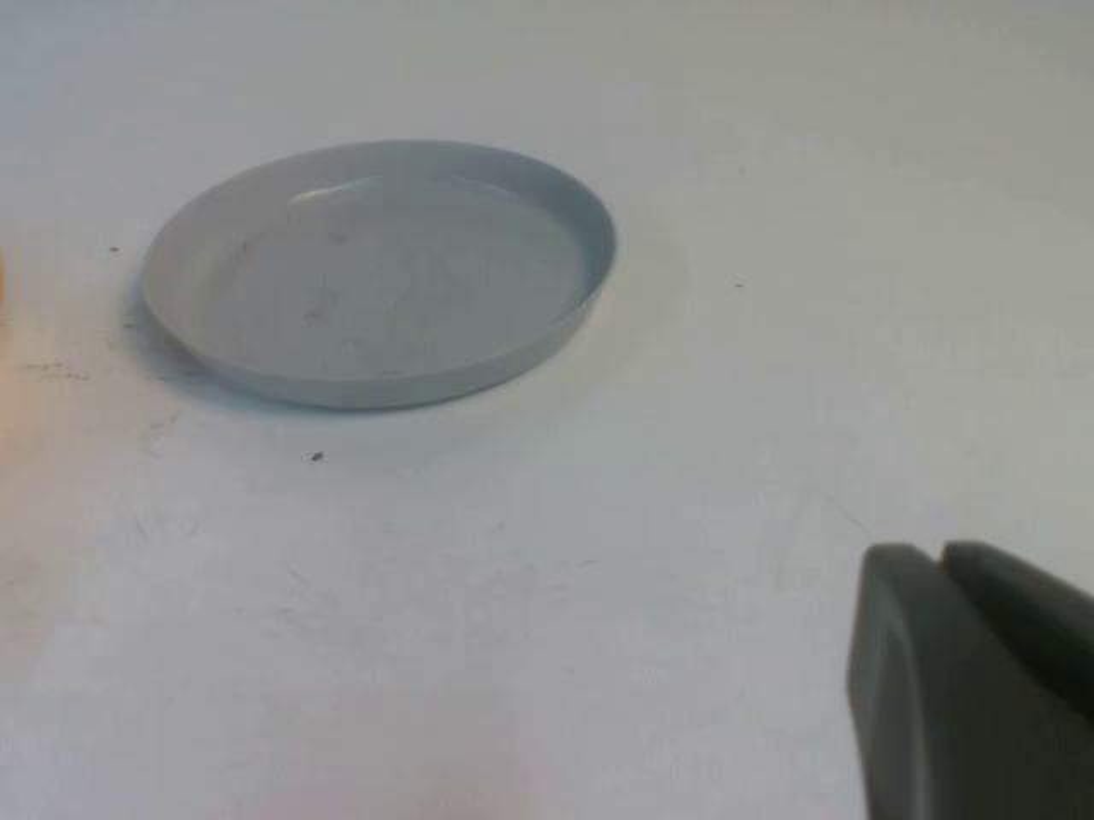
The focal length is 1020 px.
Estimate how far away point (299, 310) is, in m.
0.40
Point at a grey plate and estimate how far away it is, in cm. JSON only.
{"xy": [395, 385], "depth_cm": 34.7}
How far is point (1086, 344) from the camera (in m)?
0.39
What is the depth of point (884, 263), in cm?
43.3
